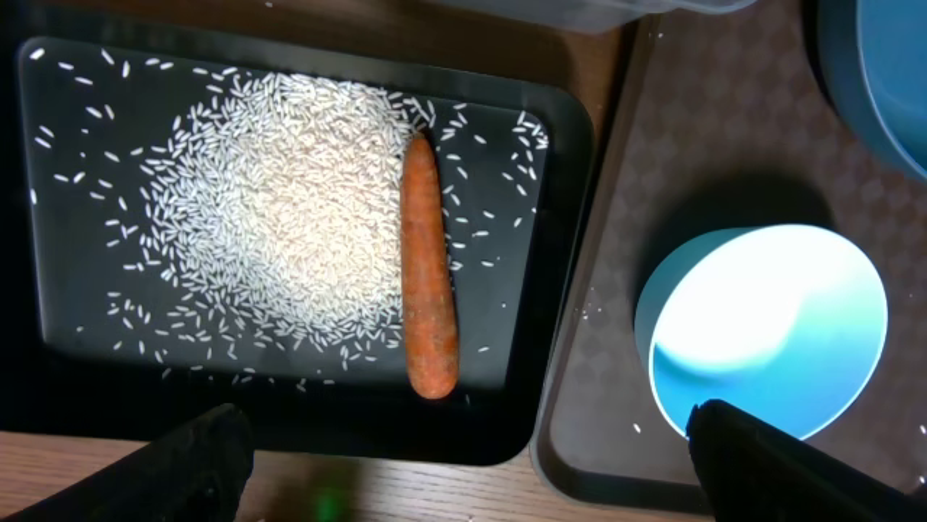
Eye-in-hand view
the orange carrot major axis length	5 inches
the black tray camera depth	10 inches
the orange carrot distance from lens	9 inches
depth reading for the pale blue bowl	11 inches
